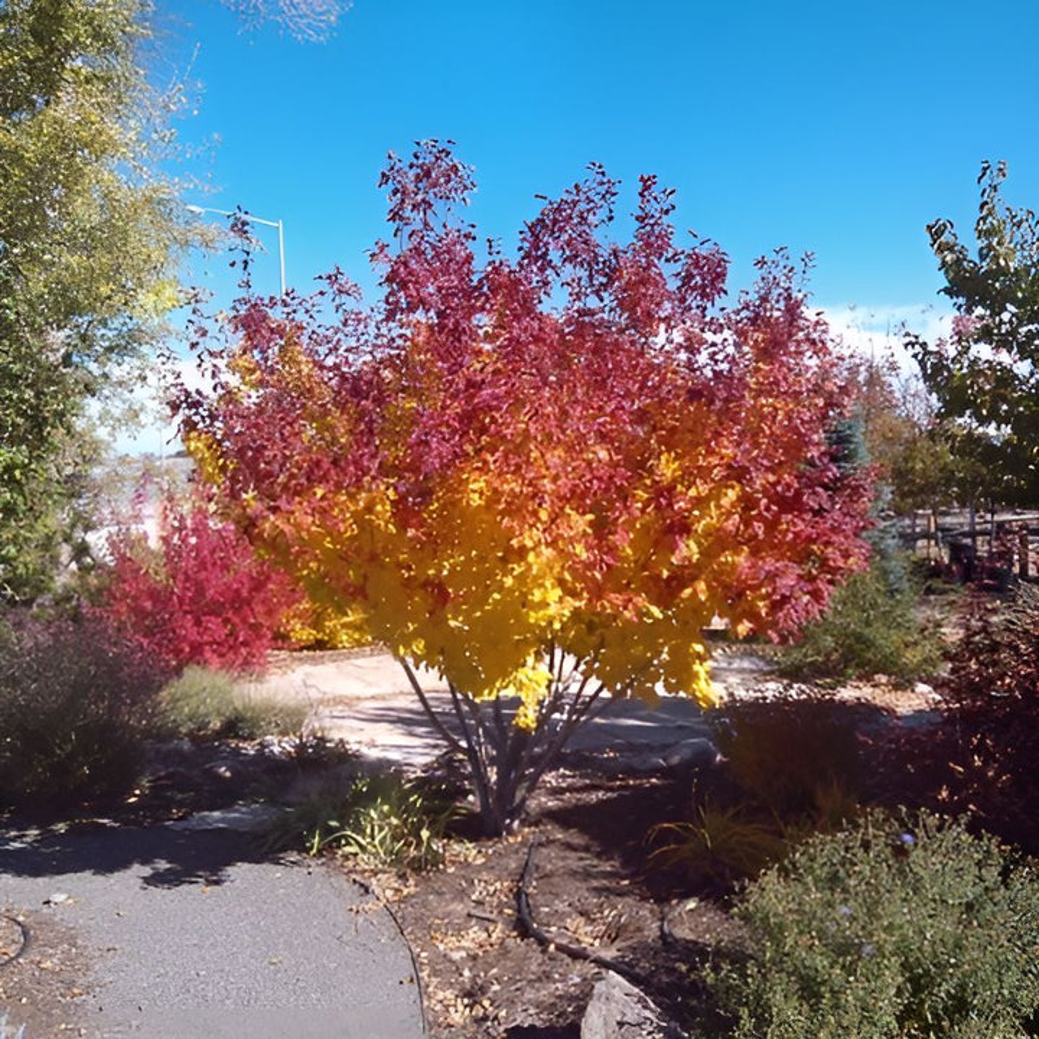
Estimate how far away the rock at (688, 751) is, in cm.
736.7
